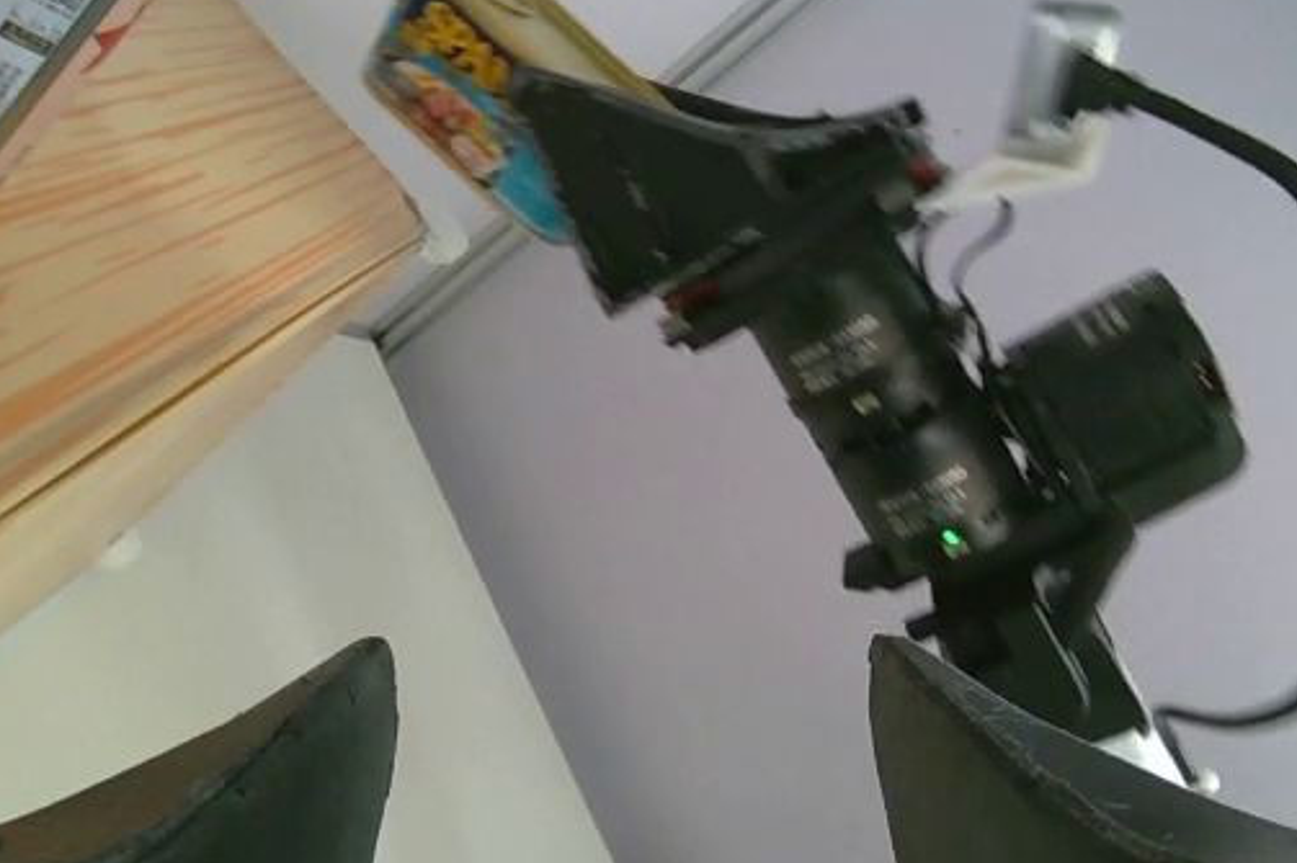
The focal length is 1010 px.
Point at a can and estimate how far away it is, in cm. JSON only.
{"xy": [473, 19], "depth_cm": 31.4}
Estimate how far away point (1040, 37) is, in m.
0.273
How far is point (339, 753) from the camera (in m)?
0.122
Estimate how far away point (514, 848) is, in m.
0.803
